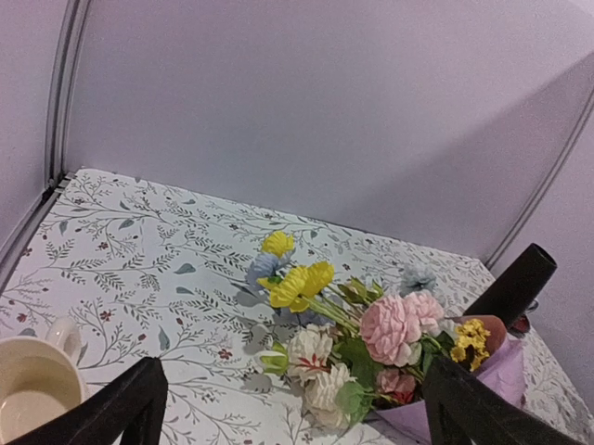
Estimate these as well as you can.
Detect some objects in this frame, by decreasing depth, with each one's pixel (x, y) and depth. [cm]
- black cylinder: [508, 298]; 47.2 cm
- flower bouquet: [372, 349]; 29.8 cm

